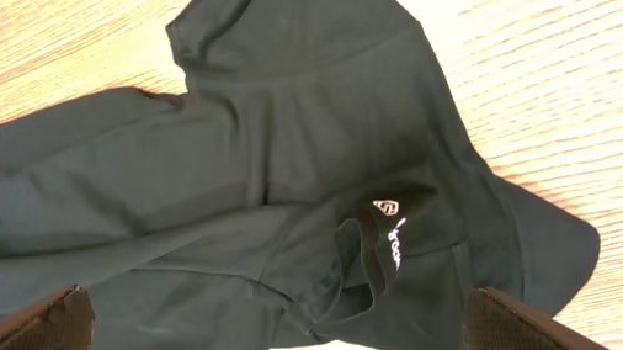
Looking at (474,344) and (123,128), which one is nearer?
(474,344)

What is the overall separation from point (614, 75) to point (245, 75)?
286 millimetres

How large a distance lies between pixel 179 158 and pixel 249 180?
71mm

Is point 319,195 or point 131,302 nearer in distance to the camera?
point 319,195

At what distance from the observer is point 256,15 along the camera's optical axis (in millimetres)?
341

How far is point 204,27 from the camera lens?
0.347 metres

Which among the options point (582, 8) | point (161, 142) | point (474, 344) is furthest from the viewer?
point (161, 142)

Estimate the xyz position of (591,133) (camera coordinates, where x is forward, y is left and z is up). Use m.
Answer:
(0.319, -0.211, 0.032)

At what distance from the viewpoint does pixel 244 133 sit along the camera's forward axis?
0.353 m

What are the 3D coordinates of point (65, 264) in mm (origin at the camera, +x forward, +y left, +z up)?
(385, 248, -90)

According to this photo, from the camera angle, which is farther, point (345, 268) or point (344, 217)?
point (344, 217)

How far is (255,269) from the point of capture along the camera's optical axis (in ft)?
1.193

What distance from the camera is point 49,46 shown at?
369 millimetres

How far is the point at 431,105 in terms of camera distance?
13.01 inches

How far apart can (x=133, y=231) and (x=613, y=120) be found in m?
0.415

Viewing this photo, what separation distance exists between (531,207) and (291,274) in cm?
20.2

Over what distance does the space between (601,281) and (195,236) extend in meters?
0.335

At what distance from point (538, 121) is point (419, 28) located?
117 millimetres

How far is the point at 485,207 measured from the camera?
1.046ft

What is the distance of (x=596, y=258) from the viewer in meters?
0.320

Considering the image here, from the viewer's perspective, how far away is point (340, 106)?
1.115ft

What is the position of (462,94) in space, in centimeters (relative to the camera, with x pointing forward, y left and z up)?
(32.7, -11.9, 6.5)

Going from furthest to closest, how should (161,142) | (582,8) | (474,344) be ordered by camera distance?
(161,142) > (582,8) > (474,344)
